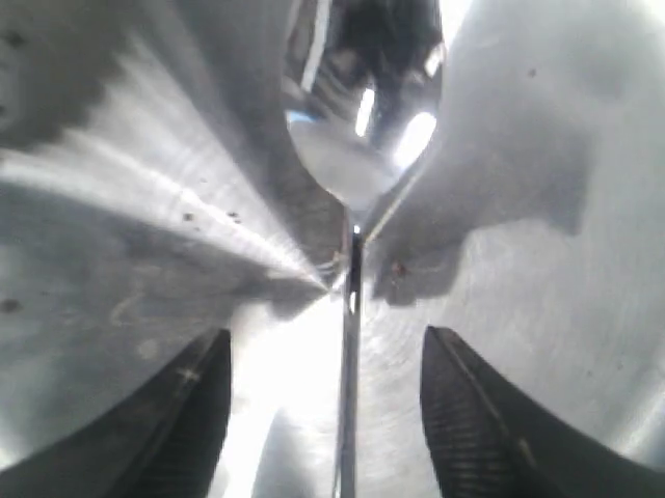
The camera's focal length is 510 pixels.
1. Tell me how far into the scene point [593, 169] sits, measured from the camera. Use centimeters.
Estimated at 13.7 centimeters.
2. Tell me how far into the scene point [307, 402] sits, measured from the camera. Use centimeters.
Estimated at 15.7 centimeters.
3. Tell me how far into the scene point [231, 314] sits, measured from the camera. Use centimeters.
Estimated at 14.7 centimeters.
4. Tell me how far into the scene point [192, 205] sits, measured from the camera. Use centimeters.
Estimated at 13.7 centimeters.
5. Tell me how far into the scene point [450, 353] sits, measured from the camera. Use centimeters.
Estimated at 10.1 centimeters.
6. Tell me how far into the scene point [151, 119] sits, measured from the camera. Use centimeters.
Estimated at 12.9 centimeters.
